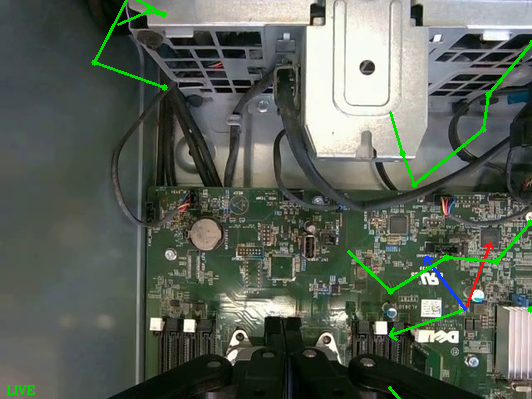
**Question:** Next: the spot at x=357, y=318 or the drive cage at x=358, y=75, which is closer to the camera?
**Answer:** The drive cage at x=358, y=75

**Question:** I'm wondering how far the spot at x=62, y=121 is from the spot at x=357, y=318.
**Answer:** 194 mm

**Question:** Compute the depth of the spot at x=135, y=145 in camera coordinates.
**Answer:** 200 mm

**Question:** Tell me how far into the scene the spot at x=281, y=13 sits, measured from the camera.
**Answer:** 132 mm

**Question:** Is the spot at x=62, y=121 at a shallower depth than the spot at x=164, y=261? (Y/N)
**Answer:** Y

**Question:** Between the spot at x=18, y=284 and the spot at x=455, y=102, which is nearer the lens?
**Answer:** The spot at x=18, y=284

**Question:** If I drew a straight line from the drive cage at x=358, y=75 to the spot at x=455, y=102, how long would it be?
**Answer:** 135 mm

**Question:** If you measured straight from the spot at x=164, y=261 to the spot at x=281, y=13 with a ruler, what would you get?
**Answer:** 159 mm

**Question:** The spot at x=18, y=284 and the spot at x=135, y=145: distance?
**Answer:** 108 mm

